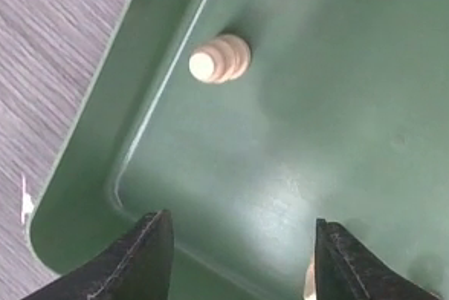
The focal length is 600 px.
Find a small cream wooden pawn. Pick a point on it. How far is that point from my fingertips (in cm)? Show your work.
Where the fingertips would meet: pixel (240, 232), depth ≈ 14.9 cm
Small cream wooden pawn: pixel (220, 60), depth ≈ 19.9 cm
Forward = object depth - fingertip depth = 19.9 - 14.9 = 5.0 cm
Right of the fingertips ≈ -0.7 cm
Down from the fingertips ≈ -5.1 cm
Total distance = sqrt(forward^2 + right^2 + down^2) = sqrt(5.0^2 + (-0.7)^2 + (-5.1)^2) = 7.2 cm
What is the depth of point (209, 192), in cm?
25.0
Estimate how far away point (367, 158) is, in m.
0.23
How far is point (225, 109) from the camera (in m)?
0.24
